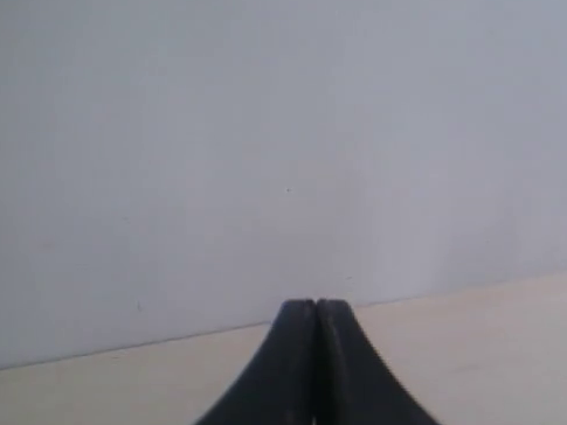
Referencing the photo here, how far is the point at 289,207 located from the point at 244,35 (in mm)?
184

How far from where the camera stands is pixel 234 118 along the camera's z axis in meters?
0.549

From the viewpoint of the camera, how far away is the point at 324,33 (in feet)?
1.739

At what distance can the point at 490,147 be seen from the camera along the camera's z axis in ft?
2.066

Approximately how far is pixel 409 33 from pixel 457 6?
53 mm

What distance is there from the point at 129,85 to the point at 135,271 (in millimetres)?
188

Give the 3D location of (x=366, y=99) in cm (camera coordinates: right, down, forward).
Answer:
(8.3, -11.3, 57.0)

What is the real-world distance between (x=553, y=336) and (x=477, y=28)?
342 mm

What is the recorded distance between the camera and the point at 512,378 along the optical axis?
0.558 m

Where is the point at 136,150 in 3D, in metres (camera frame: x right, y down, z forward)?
(-0.136, -0.058, 0.540)

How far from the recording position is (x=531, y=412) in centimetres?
51.6

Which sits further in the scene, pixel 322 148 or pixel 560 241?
pixel 560 241

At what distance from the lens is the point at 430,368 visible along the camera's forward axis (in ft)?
1.885

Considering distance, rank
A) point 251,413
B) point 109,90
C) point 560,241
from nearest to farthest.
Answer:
1. point 251,413
2. point 109,90
3. point 560,241

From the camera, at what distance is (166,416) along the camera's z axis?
544 millimetres

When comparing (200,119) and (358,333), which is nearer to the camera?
(358,333)

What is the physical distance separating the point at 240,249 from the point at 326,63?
21.4cm

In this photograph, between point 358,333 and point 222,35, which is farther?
point 222,35

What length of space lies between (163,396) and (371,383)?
52.3 cm

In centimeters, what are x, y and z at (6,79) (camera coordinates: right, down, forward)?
(-22.8, -11.0, 48.8)

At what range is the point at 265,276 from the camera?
2.103 ft

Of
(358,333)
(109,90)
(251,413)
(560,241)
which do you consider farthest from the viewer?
(560,241)

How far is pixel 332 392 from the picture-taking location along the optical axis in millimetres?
85
